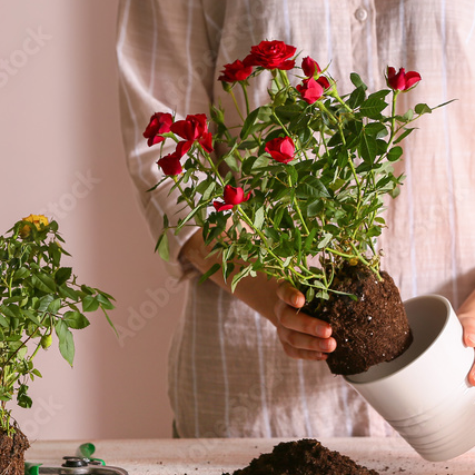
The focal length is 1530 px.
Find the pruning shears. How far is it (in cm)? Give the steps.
Pixel: (73, 471)
Edge pixels: (25, 473), (127, 472)
Size in pixels = √((127 − 25)² + (473 − 472)²) = 102 px
True size ≈ 10.2 cm
Depth = focal length × true size ÷ size in pixels = 1530 × 10.2 ÷ 102 = 153.0 cm
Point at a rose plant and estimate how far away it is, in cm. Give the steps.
Pixel: (295, 184)
Edge pixels: (233, 61), (382, 359)
Size in pixels = √((382 − 233)² + (359 − 61)²) = 333 px
True size ≈ 30.4 cm
Depth = focal length × true size ÷ size in pixels = 1530 × 30.4 ÷ 333 = 139.7 cm
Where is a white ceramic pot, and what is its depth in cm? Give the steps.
Pixel: (429, 386)
Edge pixels: (416, 297), (443, 459)
Size in pixels = √((443 − 416)² + (459 − 297)²) = 164 px
True size ≈ 16.0 cm
Depth = focal length × true size ÷ size in pixels = 1530 × 16.0 ÷ 164 = 149.3 cm
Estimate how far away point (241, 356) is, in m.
1.85
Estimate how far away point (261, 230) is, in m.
1.38
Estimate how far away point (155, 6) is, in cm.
186.7
